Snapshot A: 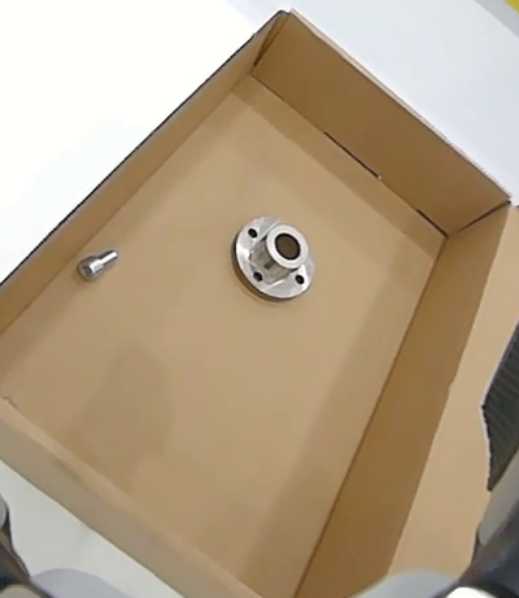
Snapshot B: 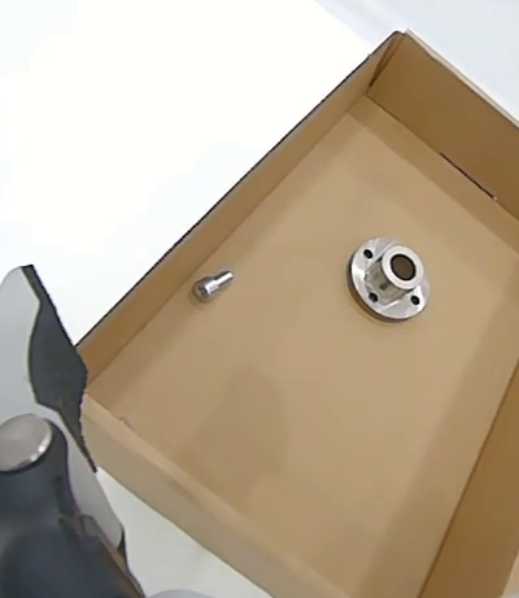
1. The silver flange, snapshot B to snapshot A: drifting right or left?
left
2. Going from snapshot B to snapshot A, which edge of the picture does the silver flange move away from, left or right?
right
